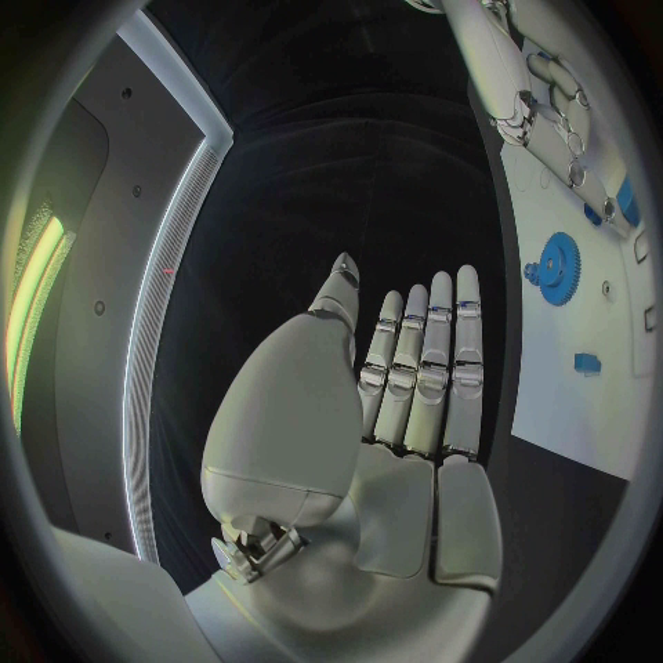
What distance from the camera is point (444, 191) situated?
0.491 metres

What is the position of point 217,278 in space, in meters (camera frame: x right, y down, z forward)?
(-0.550, -0.199, 0.765)

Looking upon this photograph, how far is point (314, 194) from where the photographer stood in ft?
2.170

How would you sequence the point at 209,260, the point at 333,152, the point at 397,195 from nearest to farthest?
1. the point at 397,195
2. the point at 333,152
3. the point at 209,260

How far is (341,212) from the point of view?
60.5cm

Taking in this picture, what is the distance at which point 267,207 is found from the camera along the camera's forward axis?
2.419ft

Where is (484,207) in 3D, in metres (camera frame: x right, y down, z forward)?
(0.466, -0.312, 0.436)

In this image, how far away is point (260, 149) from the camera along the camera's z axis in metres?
0.879

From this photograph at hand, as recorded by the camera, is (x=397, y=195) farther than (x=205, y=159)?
No

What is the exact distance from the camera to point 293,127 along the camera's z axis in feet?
2.680

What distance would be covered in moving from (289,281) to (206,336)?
17.92 inches

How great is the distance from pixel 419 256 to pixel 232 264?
0.740m

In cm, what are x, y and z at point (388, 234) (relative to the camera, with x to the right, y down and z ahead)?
(16.2, -23.8, 53.6)

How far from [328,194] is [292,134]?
1.712 ft

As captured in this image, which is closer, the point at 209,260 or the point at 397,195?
the point at 397,195

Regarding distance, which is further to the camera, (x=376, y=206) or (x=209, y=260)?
(x=209, y=260)

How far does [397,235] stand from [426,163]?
28.3 centimetres

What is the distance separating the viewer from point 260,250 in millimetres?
698

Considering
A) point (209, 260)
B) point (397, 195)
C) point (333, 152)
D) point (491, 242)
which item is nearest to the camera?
point (491, 242)

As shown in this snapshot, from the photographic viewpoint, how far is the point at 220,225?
84.6 centimetres

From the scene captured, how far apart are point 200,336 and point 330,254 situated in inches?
25.87

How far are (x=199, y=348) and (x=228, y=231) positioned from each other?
479 mm

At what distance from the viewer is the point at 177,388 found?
29.28 inches
